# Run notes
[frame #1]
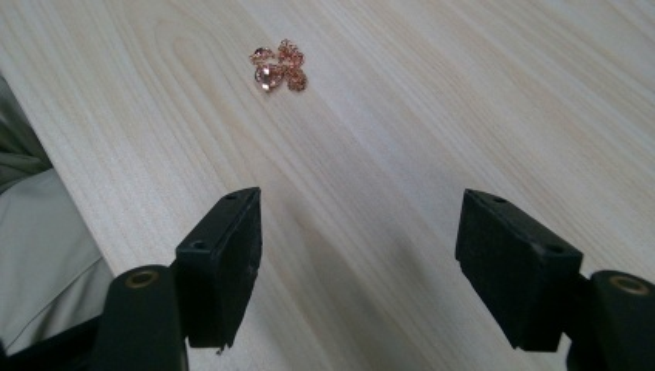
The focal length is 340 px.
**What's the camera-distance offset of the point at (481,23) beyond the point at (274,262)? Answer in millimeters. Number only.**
33

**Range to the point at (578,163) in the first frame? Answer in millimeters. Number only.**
140

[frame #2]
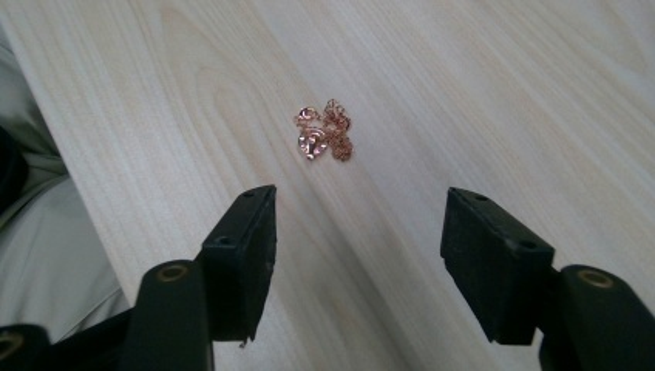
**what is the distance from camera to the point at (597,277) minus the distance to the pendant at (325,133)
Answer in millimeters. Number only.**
-80

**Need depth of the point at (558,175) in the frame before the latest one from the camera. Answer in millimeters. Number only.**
138

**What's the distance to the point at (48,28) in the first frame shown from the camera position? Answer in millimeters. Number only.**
155

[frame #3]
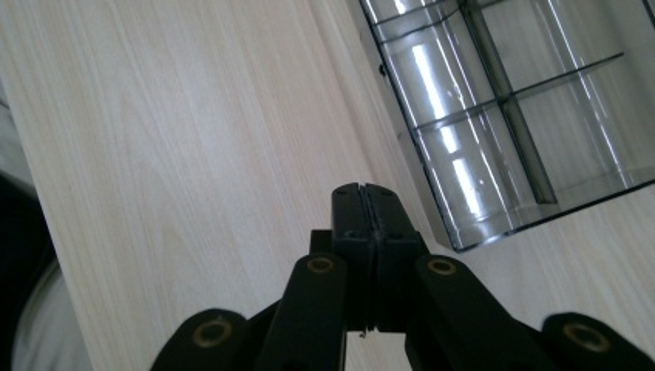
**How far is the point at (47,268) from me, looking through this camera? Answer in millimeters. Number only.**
294

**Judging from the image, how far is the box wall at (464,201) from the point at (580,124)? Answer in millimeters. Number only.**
82

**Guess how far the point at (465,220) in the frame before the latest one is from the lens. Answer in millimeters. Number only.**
87

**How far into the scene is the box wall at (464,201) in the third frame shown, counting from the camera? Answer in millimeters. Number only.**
195

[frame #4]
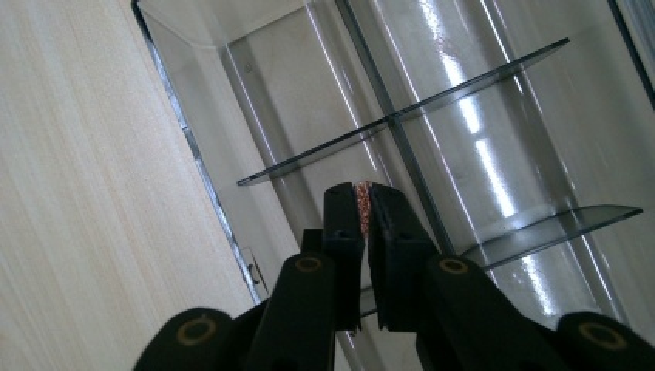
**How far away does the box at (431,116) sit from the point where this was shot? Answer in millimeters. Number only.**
136

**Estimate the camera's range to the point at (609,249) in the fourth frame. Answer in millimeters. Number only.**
131

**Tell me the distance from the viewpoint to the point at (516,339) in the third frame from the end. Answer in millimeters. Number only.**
70

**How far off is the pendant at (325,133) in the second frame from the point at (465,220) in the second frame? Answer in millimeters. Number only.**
74

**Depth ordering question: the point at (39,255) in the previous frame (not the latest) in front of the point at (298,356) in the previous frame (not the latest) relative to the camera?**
Nope

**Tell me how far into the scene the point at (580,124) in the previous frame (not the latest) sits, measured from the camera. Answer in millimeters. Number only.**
195

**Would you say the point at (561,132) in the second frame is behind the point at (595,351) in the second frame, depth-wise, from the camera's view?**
Yep

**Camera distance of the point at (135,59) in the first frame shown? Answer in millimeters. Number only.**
151

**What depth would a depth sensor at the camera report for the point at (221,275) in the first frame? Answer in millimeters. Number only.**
67

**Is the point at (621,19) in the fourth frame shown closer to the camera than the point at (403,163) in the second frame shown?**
Yep

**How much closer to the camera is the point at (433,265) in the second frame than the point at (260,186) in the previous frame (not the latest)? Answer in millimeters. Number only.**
67

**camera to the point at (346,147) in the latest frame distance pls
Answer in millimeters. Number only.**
140

